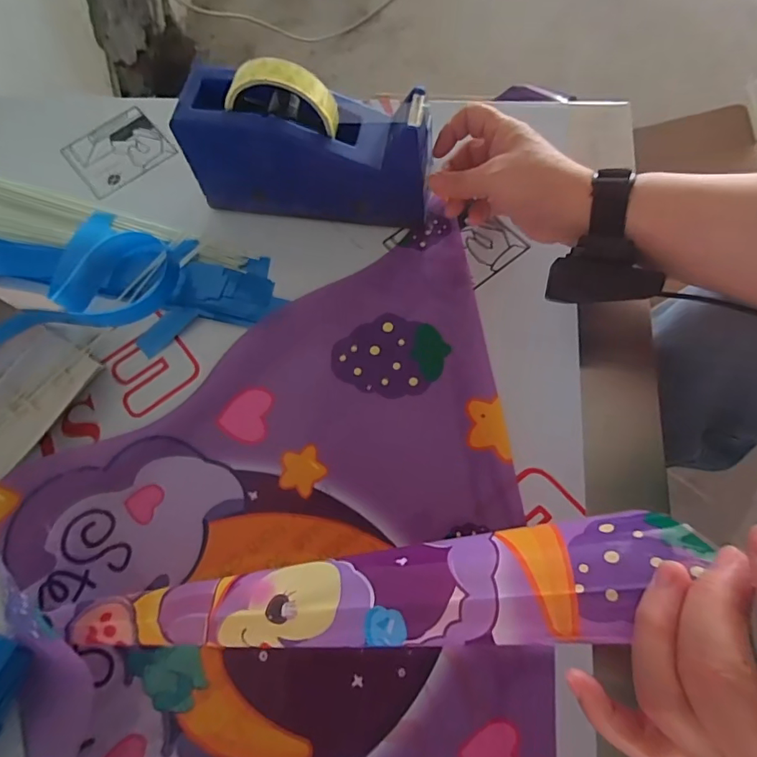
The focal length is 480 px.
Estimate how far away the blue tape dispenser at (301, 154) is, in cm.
40.4
